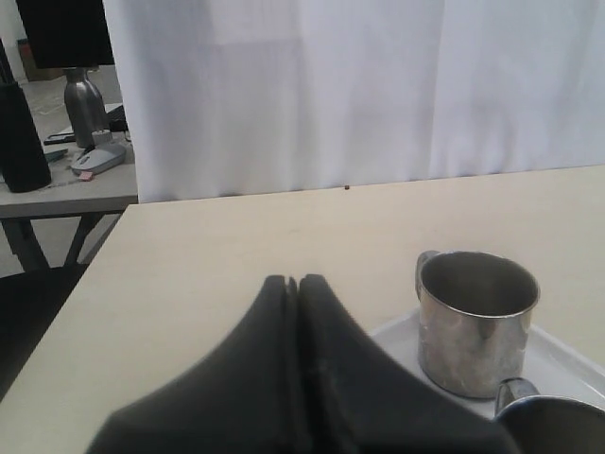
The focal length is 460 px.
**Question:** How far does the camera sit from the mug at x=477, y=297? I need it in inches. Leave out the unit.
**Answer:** 14.9

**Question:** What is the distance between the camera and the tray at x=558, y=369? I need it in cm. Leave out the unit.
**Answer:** 37.2

